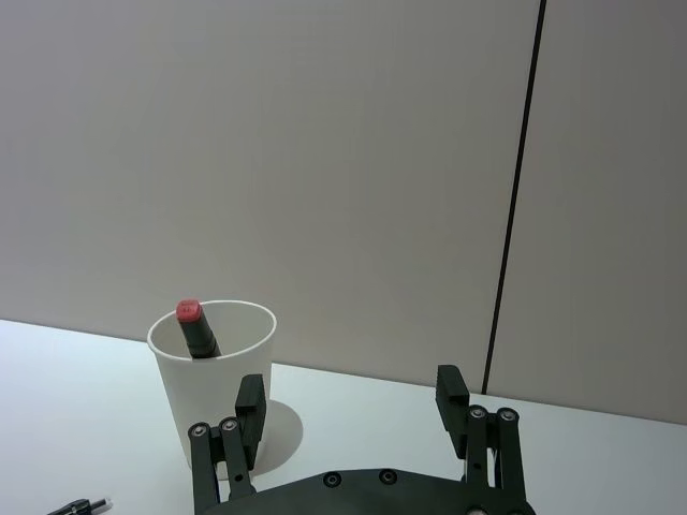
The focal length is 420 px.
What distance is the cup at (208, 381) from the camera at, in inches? 10.7
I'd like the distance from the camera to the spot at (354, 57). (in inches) 13.3
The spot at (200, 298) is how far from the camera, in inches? 18.6
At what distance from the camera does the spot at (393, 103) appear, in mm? 346
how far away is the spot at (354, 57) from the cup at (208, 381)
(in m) 0.268
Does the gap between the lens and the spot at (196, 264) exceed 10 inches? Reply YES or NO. YES
